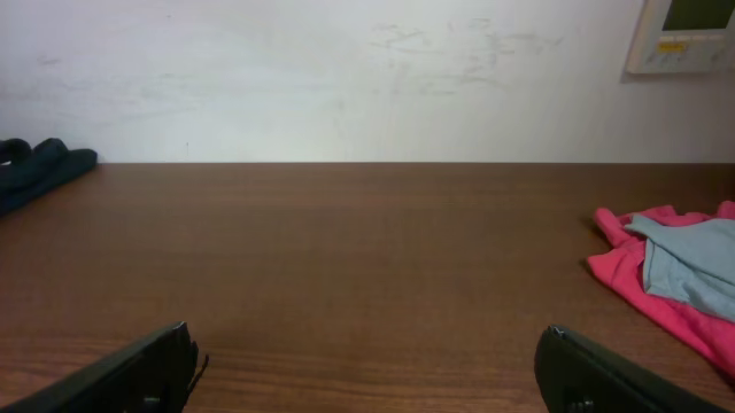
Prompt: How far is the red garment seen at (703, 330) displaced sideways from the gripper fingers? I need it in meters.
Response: right: 0.264 m

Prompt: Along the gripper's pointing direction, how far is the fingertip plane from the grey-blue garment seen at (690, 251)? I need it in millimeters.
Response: 243 mm

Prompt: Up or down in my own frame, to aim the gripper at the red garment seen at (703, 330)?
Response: down

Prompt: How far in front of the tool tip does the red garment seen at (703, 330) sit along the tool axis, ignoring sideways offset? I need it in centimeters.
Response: 15.2 cm

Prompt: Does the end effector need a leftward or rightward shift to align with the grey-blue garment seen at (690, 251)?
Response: right

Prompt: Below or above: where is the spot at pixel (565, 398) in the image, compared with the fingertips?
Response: below

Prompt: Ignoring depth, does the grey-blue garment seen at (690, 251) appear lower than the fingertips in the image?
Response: no

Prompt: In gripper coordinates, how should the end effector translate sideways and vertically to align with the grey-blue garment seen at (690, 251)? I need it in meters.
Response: right: 0.320 m and down: 0.122 m

